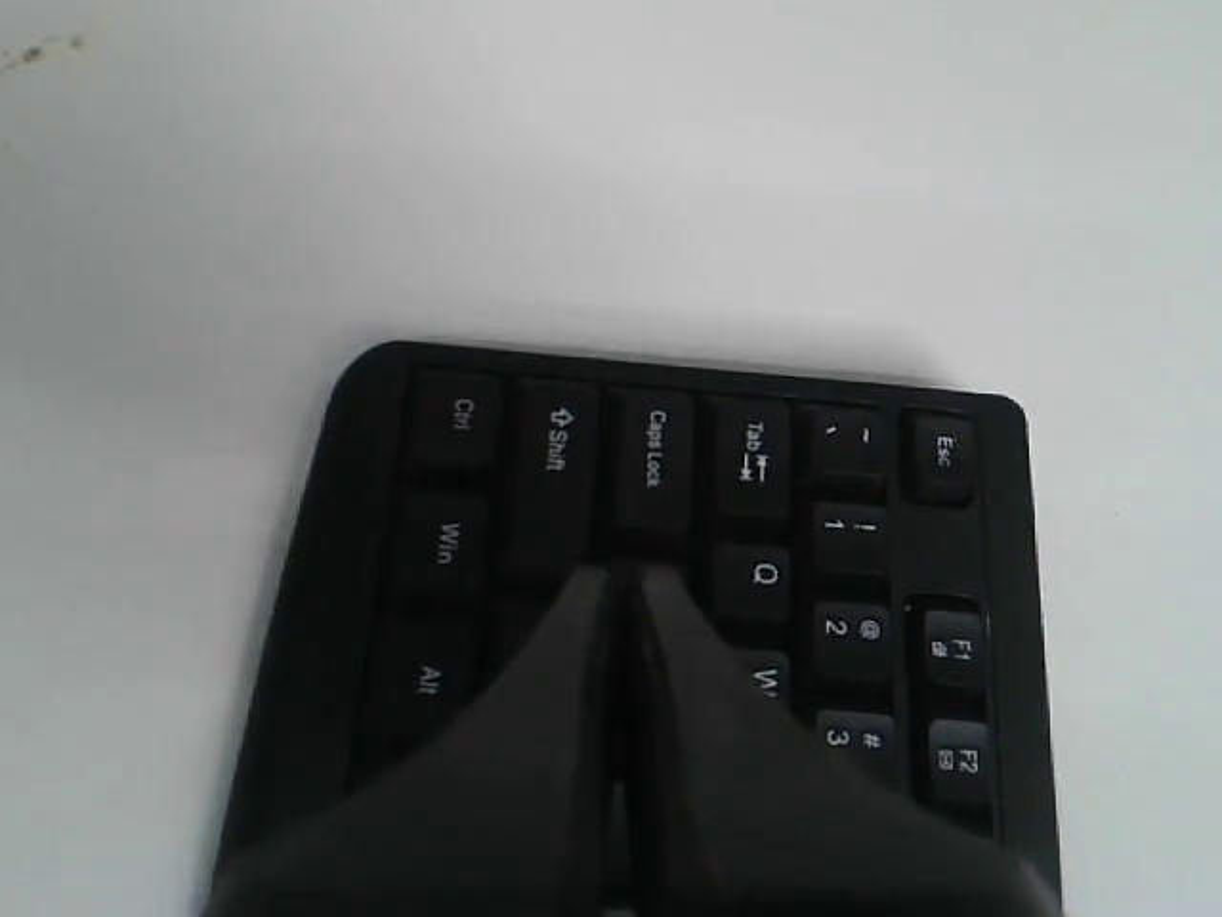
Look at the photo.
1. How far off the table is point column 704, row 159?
0 millimeters
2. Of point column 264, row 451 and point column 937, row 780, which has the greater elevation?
point column 937, row 780
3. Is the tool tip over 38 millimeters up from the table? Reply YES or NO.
YES
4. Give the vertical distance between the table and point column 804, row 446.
21 millimeters
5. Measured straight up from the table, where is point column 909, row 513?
21 millimeters
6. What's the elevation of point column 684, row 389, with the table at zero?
19 millimeters
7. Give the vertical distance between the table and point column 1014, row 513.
21 millimeters
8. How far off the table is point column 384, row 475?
15 millimeters
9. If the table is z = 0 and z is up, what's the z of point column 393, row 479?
16 millimeters
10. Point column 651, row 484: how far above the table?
21 millimeters
